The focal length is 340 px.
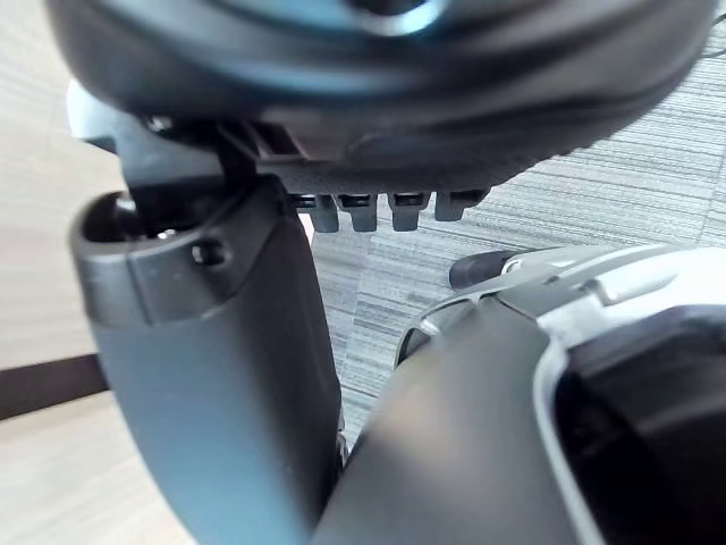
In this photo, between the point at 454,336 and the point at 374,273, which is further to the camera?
the point at 374,273

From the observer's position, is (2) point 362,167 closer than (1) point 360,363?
Yes

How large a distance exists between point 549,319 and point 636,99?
50mm

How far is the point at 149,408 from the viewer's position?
52 mm

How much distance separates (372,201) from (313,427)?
0.067 m

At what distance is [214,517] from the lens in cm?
6.1

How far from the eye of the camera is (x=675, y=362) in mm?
64

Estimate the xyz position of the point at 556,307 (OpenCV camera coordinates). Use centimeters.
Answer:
(4.7, 0.7, 8.7)

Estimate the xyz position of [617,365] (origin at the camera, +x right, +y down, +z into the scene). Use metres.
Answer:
(0.049, 0.017, 0.068)

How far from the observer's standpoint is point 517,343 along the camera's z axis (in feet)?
0.270

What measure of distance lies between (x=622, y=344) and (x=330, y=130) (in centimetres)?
7.0

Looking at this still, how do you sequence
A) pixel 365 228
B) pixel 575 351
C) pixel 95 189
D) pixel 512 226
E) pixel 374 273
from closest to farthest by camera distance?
pixel 575 351
pixel 365 228
pixel 95 189
pixel 512 226
pixel 374 273

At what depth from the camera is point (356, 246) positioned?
24.89 inches

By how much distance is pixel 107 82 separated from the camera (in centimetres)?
4.5

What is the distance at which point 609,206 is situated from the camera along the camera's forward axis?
1.706ft

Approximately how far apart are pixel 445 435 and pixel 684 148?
0.657m

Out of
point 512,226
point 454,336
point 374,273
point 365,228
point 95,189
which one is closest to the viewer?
point 454,336

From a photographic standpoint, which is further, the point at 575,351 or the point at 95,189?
the point at 95,189

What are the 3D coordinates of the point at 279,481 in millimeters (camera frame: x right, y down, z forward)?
(-16, 36, 60)

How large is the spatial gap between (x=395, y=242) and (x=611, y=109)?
0.564 metres

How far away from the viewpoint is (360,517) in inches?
2.47

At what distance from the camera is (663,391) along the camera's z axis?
62mm
